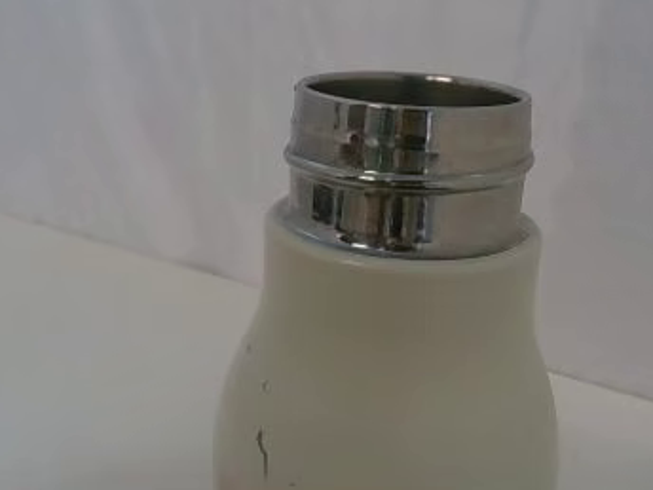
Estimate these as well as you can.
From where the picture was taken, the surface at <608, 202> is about 395 mm away.
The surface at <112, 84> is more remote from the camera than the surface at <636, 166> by 154 mm.
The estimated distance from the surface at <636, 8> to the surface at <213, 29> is 247 mm.
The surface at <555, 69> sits 384 mm from the camera.
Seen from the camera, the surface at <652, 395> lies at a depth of 425 mm.
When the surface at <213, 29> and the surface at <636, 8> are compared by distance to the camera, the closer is the surface at <636, 8>.
